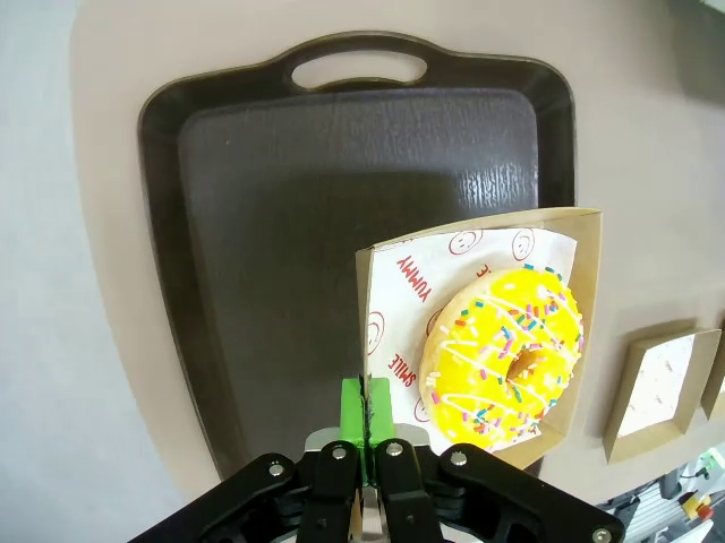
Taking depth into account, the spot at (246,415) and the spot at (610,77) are 40.3 cm apart.
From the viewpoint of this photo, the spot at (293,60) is 21.9 cm away.
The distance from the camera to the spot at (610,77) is 25.5 cm.
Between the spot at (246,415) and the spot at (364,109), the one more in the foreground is the spot at (364,109).
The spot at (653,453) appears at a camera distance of 39.5 cm.
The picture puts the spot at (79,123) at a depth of 23.7 cm.
